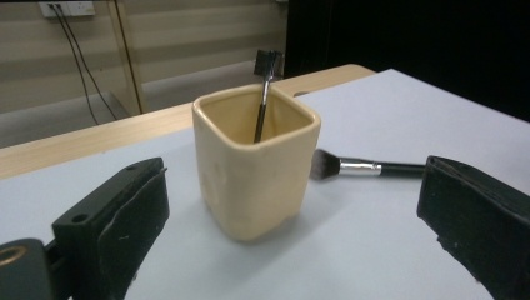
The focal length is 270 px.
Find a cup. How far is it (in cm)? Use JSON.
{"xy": [254, 163], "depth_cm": 17.9}
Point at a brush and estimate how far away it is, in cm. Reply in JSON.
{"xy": [369, 168], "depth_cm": 31.4}
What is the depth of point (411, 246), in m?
0.251
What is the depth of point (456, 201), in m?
0.077
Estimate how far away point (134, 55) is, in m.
1.309
